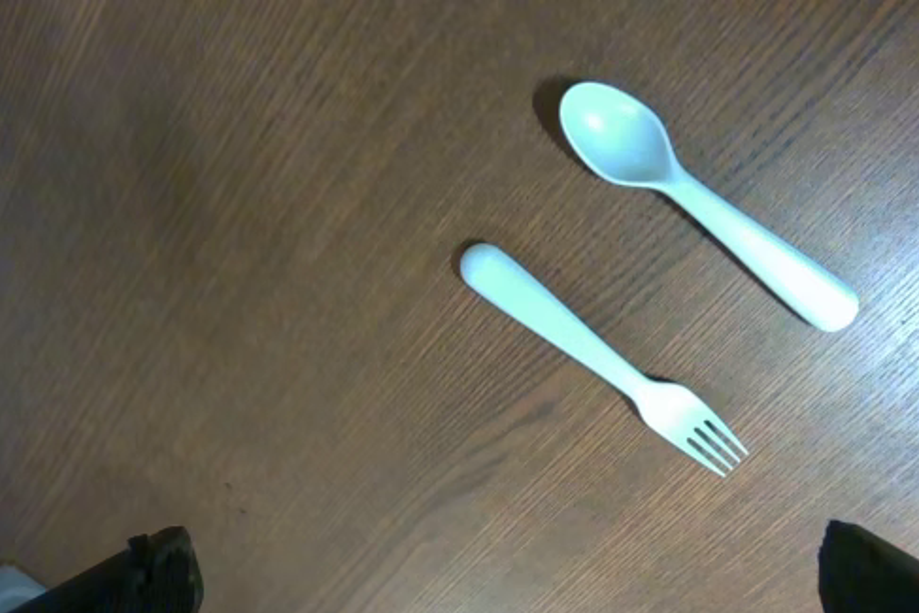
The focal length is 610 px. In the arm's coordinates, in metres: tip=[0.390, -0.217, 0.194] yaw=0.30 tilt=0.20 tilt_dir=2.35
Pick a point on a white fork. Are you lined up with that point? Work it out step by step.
White fork: pixel (672, 408)
Spot straight below the gripper: (535, 309)
Gap right in the image ≈ 0.066 m
Gap up in the image ≈ -0.047 m
Image right, in the arm's axes = (cos(yaw), sin(yaw)) = (cos(0.30), sin(0.30)) = (0.955, 0.296)
Image up, in the arm's axes = (-sin(yaw), cos(yaw)) = (-0.296, 0.955)
Move = gap right × image right + gap up × image up = 0.066 × (0.955, 0.296) + (-0.047) × (-0.296, 0.955) = (0.077, -0.025) m
Goal = tip + move = (0.390, -0.217) + (0.077, -0.025) = (0.467, -0.242) m
Distance to move = √(0.077² + (-0.025)²) = 0.081 m
Lined up (within 0.02 m)? 0.081 ≥ 0.02, so no
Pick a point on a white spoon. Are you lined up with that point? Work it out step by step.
White spoon: pixel (614, 129)
Spot straight below the gripper: (535, 309)
Gap right in the image ≈ 0.032 m
Gap up in the image ≈ 0.079 m
Image right, in the arm's axes = (cos(yaw), sin(yaw)) = (cos(0.30), sin(0.30)) = (0.955, 0.296)
Image up, in the arm's axes = (-sin(yaw), cos(yaw)) = (-0.296, 0.955)
Move = gap right × image right + gap up × image up = 0.032 × (0.955, 0.296) + 0.079 × (-0.296, 0.955) = (0.007, 0.085) m
Goal = tip + move = (0.390, -0.217) + (0.007, 0.085) = (0.397, -0.132) m
Distance to move = √(0.007² + 0.085²) = 0.085 m
Lined up (within 0.02 m)? 0.085 ≥ 0.02, so no
